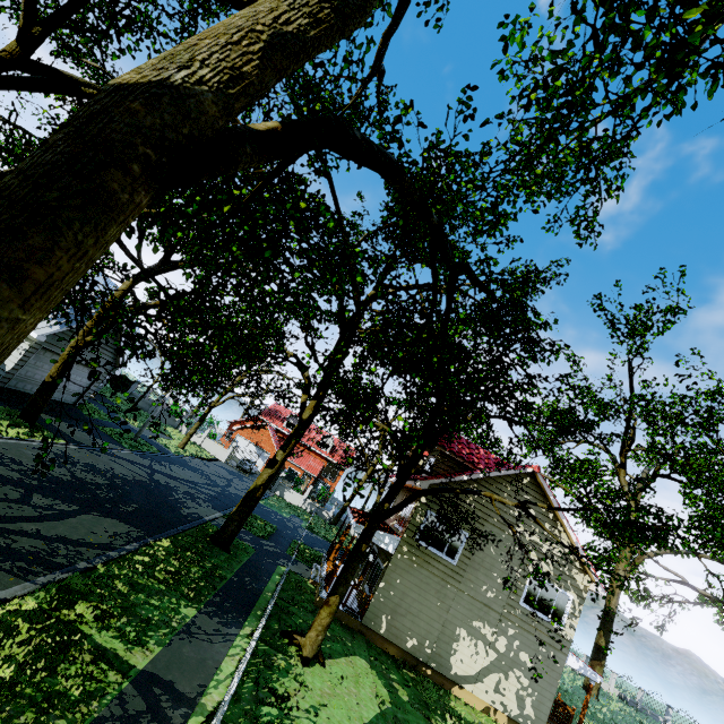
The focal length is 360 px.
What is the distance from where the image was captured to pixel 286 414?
57.5 meters

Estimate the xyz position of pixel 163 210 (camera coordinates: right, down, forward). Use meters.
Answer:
(-3.99, -3.04, 7.28)

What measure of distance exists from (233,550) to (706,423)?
2433cm

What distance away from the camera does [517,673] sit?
47.4ft

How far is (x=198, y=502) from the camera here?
19703mm

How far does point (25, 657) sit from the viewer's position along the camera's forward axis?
589cm

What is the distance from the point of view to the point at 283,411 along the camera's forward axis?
191 feet

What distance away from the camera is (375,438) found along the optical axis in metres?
36.7

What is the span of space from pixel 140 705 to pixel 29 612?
2.82 meters

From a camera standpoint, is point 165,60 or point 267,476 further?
point 267,476

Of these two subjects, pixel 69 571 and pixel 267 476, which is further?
pixel 267 476

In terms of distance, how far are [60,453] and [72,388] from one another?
26.3 ft

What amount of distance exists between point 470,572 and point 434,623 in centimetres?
243

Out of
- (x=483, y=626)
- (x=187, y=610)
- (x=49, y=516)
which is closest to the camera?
(x=187, y=610)

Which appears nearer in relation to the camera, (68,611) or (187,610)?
(68,611)

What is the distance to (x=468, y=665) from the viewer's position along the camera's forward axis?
14.4 m

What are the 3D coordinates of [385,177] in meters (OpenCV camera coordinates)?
(0.34, -2.71, 5.30)

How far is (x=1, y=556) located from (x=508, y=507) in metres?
16.8

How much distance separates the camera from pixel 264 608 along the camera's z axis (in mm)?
12125

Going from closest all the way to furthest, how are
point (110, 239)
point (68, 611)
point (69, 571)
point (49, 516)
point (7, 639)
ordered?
1. point (110, 239)
2. point (7, 639)
3. point (68, 611)
4. point (69, 571)
5. point (49, 516)

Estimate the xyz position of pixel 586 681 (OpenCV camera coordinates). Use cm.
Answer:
(1780, 2534, 2870)

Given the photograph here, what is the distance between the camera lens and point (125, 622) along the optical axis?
7.89 metres

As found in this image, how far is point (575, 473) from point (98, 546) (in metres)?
33.4
